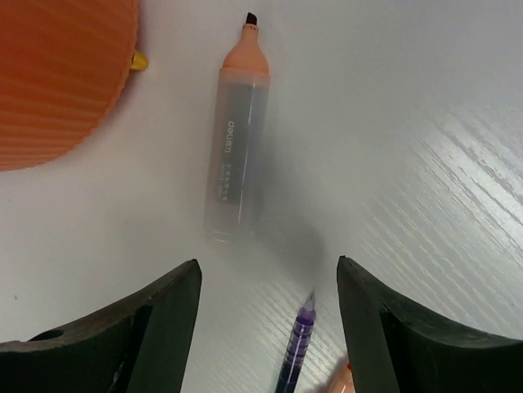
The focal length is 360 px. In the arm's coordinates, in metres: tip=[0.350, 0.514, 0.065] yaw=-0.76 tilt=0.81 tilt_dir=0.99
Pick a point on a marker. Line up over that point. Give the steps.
Marker: pixel (244, 74)
Where the gripper would land: (280, 253)
Error right in the image ≈ -0.013 m
Error up in the image ≈ 0.083 m
Image right, in the arm's axes = (cos(yaw), sin(yaw)) = (cos(-0.76), sin(-0.76)) = (0.725, -0.689)
Image up, in the arm's axes = (-sin(yaw), cos(yaw)) = (0.689, 0.725)
Move = error right * image right + error up * image up = -0.013 * (0.725, -0.689) + 0.083 * (0.689, 0.725) = (0.048, 0.069) m
Goal = tip + move = (0.350, 0.514) + (0.048, 0.069) = (0.398, 0.583) m
Length of the move = sqrt(0.048^2 + 0.069^2) = 0.084 m
Lined up already (within 0.02 m)? 0.084 >= 0.02, so no
